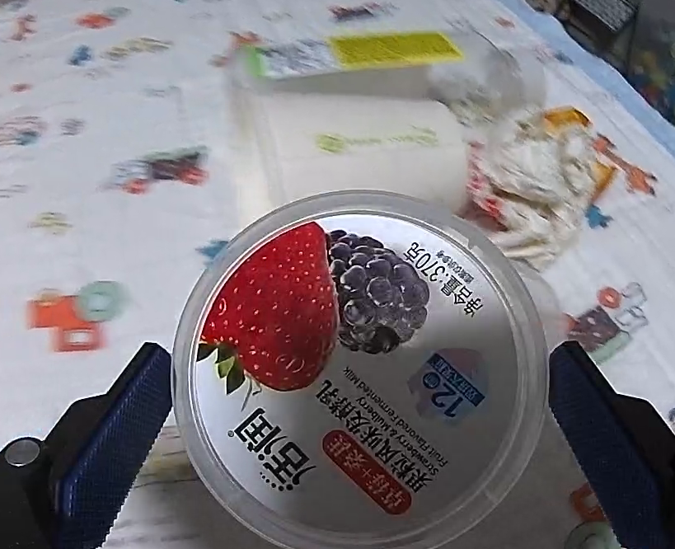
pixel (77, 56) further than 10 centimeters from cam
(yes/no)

yes

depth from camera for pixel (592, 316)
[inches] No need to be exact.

8 inches

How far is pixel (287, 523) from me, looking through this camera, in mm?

105 millimeters

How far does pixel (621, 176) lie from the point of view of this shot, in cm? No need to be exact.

25 centimeters

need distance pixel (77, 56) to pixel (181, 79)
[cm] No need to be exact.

10 centimeters

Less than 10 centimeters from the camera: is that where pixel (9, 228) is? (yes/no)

no

